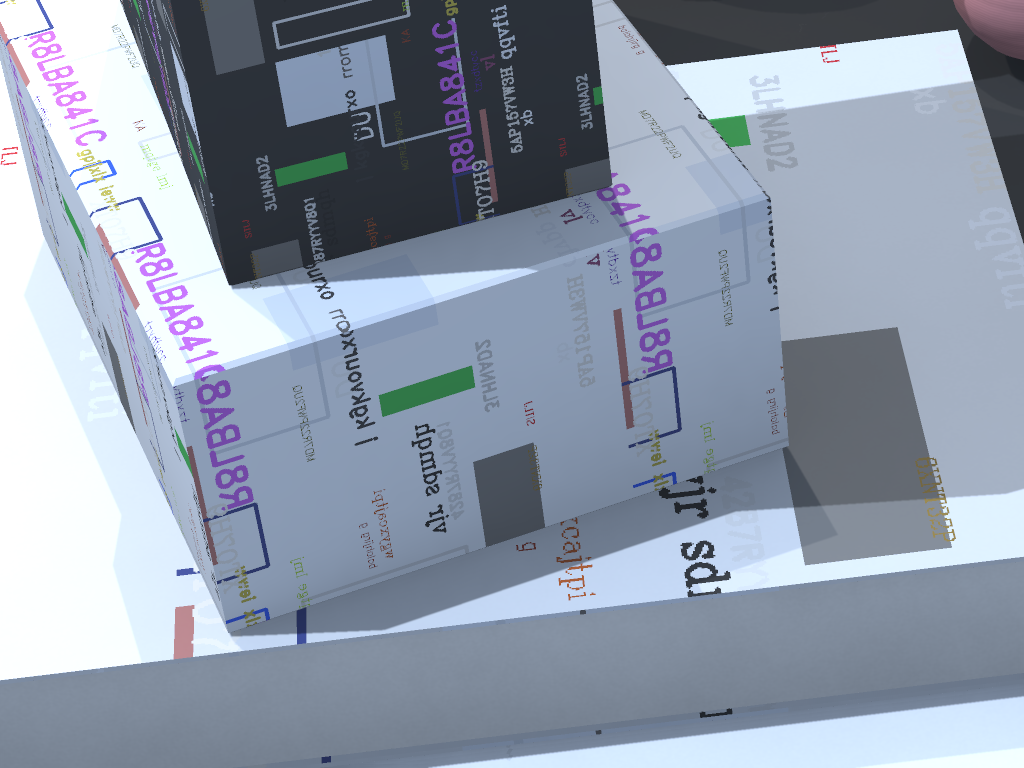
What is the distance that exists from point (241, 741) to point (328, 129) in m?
0.110

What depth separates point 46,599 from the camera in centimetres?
55.5

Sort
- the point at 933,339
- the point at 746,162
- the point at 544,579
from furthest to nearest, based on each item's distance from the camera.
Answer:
the point at 746,162 > the point at 933,339 > the point at 544,579

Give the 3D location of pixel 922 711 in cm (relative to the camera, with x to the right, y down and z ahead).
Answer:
(7.0, 5.6, 55.4)

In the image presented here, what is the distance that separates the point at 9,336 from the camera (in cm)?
61.4

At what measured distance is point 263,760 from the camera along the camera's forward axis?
21.95 inches

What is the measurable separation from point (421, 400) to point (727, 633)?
0.066m

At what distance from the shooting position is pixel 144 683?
545 millimetres

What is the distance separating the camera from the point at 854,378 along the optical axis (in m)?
0.577

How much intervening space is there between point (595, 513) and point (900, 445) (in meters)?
0.054

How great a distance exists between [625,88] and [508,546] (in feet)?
0.266

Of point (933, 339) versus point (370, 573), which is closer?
point (370, 573)

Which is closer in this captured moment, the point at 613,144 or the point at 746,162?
the point at 613,144

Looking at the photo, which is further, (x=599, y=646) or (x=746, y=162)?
(x=746, y=162)

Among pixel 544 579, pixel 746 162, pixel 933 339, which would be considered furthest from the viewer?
pixel 746 162

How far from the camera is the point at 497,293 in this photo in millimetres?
522

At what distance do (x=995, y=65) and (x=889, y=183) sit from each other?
90mm

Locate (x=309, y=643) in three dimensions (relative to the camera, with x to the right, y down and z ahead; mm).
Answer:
(-34, 43, 539)

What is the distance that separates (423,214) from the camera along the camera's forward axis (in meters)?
0.528

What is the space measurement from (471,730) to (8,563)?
0.085 meters

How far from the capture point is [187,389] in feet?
1.675

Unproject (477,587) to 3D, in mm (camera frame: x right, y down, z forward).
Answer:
(-6, 34, 545)

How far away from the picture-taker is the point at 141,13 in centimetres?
55.5
